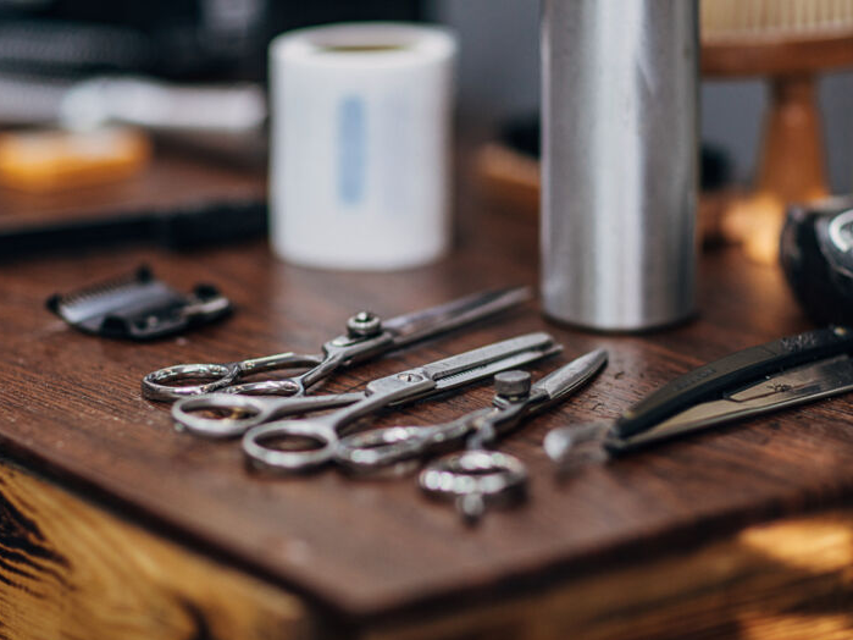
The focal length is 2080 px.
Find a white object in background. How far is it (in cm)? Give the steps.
Pixel: (360, 145)
Edges: (355, 270), (366, 23)
Apparent size = √((366 - 355)² + (270 - 23)²) = 247 px
Real size ≈ 10.7 cm
Depth = focal length · real size / apparent size = 2080 · 10.7 / 247 = 90.1 cm
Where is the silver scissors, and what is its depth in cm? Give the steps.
Pixel: (333, 352)
Edges: (147, 398), (529, 296)
Apparent size = √((529 - 147)² + (398 - 296)²) = 395 px
Real size ≈ 14.4 cm
Depth = focal length · real size / apparent size = 2080 · 14.4 / 395 = 75.8 cm
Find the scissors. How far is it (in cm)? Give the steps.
Pixel: (356, 404)
Edges: (181, 429), (559, 348)
Apparent size = √((559 - 181)² + (429 - 348)²) = 387 px
Real size ≈ 13.0 cm
Depth = focal length · real size / apparent size = 2080 · 13.0 / 387 = 69.9 cm
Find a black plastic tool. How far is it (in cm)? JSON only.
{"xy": [79, 233], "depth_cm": 93.6}
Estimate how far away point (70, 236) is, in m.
0.934
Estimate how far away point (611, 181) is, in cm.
77.3
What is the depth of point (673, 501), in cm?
63.8
